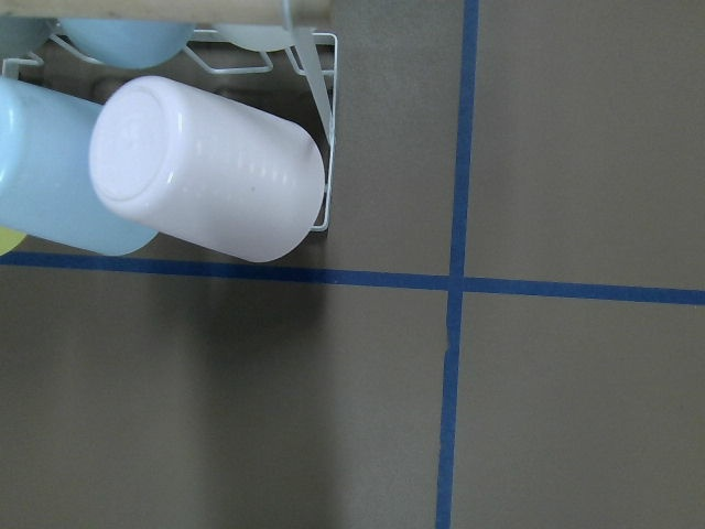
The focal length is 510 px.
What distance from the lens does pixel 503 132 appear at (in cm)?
34.7

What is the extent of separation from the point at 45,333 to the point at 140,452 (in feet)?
0.344

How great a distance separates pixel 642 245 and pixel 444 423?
0.587ft

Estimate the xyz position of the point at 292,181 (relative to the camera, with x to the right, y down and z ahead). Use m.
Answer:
(-0.028, -0.037, 0.229)

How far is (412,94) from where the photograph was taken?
350mm

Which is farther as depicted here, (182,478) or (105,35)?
(182,478)

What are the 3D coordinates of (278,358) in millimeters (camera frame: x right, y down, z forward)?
(-51, 65, 345)

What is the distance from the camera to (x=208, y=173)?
197 mm

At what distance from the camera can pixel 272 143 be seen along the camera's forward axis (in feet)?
0.725

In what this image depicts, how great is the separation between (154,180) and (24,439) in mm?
267

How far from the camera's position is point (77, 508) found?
34.5 cm

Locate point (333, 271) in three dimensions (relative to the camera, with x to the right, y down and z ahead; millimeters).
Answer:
(-14, 6, 347)

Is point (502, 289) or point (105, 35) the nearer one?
point (105, 35)

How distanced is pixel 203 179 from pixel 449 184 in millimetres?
196

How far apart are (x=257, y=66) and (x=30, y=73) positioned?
158mm

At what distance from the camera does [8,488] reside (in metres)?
0.347

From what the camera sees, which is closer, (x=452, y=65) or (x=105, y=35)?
(x=105, y=35)

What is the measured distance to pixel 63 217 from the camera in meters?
0.216

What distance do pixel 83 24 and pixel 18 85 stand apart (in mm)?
59

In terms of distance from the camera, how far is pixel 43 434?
0.348m

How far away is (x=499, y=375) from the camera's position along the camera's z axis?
34.1 cm
